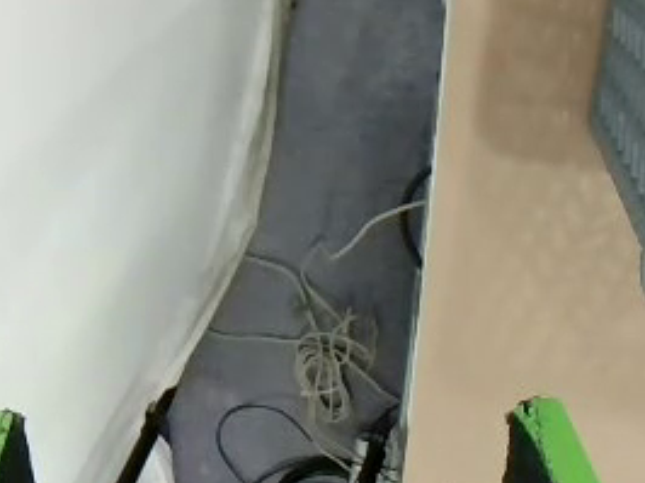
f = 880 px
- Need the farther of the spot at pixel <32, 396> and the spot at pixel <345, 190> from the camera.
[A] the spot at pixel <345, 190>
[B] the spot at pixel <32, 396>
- A
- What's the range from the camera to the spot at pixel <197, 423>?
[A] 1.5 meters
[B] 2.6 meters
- A
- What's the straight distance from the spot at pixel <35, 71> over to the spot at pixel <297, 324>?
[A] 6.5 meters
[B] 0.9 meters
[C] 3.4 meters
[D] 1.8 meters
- B
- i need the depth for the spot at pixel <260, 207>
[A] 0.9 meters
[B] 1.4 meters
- B
